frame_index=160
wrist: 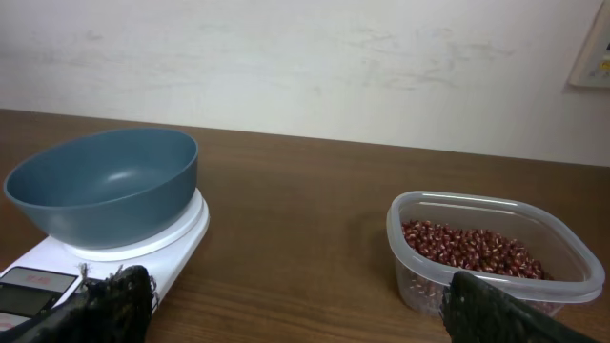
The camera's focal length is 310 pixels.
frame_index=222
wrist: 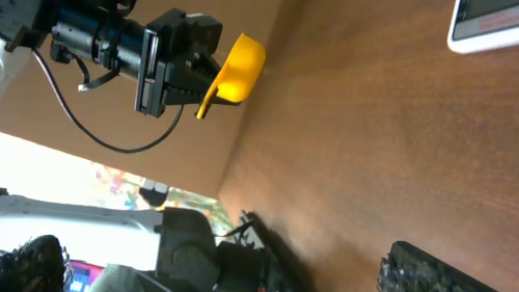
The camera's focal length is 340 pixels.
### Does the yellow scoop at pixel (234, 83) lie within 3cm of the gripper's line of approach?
yes

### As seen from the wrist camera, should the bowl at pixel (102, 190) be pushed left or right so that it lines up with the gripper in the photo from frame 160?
right

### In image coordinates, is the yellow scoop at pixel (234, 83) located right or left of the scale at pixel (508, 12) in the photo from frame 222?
left

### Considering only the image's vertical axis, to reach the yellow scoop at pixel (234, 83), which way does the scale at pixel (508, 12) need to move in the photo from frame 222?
down

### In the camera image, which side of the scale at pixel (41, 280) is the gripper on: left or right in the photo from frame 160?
right

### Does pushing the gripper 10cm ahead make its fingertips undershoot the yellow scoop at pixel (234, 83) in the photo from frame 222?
yes

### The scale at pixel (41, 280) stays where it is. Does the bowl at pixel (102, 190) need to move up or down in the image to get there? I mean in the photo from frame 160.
down

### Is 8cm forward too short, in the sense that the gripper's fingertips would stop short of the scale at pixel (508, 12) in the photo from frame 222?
yes

